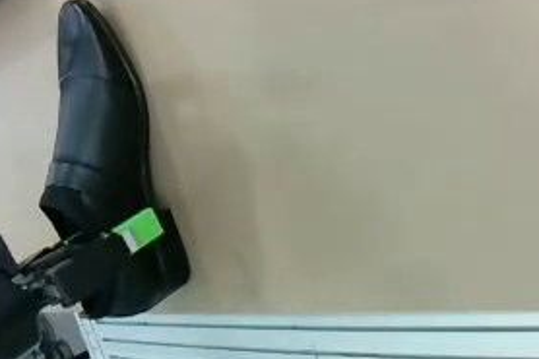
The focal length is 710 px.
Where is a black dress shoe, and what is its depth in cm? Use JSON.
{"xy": [99, 183], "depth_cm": 55.8}
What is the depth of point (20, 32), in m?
0.677
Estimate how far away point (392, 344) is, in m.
0.685
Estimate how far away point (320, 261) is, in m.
0.514
